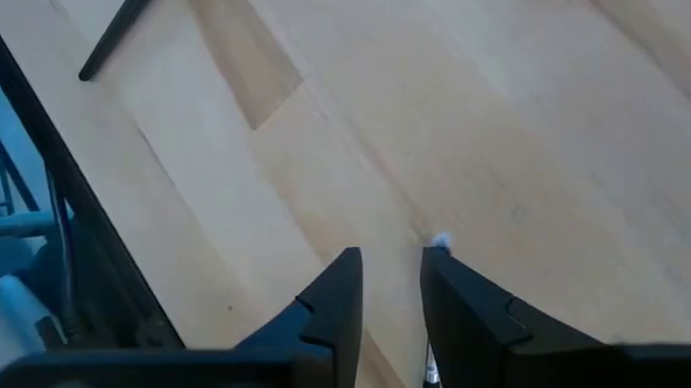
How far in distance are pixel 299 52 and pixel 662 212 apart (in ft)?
0.414

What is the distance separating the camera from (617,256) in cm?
11.2

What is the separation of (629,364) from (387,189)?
0.351ft

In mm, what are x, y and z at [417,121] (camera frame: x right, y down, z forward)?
(24, -24, 131)

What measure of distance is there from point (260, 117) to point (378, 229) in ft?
0.211

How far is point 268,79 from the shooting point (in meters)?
0.153

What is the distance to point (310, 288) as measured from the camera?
0.254 feet

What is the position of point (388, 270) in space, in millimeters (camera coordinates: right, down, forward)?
(16, 28, 143)

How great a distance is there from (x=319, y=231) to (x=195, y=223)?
0.064 meters

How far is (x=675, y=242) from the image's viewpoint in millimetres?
105

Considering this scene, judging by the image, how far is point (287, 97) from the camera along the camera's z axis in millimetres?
151

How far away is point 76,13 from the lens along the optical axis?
7.64 inches

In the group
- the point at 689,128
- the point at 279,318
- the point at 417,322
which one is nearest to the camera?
the point at 279,318

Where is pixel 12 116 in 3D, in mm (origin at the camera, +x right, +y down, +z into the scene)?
(-190, -44, 229)

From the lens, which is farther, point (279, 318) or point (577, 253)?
point (577, 253)

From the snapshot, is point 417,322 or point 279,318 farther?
point 417,322

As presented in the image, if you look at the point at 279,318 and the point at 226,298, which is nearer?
the point at 279,318

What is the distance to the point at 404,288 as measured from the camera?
0.142 meters

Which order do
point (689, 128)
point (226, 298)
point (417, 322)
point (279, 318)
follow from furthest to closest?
point (226, 298), point (417, 322), point (689, 128), point (279, 318)

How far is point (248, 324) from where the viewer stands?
0.176 m

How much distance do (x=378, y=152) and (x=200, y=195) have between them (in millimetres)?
86

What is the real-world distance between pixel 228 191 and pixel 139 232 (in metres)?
0.062

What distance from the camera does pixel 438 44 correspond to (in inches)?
4.91
